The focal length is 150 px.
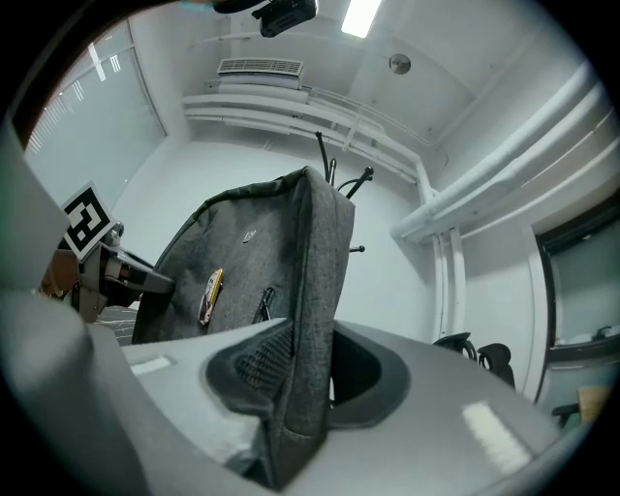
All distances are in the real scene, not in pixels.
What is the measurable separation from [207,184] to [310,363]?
64.45 inches

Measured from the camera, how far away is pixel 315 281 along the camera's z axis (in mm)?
103

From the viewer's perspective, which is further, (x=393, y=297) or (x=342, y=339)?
(x=393, y=297)

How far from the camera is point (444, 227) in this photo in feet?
3.35

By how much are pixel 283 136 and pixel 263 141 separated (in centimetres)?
27.6

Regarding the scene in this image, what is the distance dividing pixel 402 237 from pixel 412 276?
421 millimetres

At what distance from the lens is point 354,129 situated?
115.4 cm

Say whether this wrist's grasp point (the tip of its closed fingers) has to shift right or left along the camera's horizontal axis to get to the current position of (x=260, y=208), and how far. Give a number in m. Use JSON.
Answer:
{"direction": "left", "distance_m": 0.065}

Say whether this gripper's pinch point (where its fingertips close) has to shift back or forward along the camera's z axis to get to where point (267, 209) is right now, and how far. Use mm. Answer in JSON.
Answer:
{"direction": "forward", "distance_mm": 86}

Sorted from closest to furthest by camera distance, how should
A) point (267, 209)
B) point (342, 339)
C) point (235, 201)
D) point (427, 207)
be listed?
point (342, 339) → point (267, 209) → point (235, 201) → point (427, 207)

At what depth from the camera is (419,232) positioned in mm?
1248

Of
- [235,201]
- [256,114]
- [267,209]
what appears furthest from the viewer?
[256,114]

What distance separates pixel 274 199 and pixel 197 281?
15.6cm

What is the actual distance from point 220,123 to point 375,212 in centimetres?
236.3

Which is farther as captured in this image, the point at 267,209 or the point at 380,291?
the point at 380,291

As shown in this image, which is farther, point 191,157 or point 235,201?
point 191,157

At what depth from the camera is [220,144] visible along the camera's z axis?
1365 mm

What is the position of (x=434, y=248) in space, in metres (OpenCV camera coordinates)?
(1.189, 0.026, 1.163)

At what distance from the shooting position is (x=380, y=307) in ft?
3.80

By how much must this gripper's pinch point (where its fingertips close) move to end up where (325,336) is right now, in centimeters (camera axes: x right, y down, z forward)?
(1.7, 0.9, -1.6)

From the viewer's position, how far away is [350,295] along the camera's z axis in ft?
3.75

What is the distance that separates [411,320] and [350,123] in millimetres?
1984

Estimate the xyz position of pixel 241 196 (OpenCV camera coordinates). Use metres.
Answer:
(-0.113, -0.081, 0.220)

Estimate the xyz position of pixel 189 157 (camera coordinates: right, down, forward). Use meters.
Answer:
(-1.409, -1.026, 1.250)

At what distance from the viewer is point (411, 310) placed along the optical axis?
1.21 metres

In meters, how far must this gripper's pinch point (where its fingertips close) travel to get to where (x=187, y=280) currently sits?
0.18

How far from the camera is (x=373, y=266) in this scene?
4.138 ft
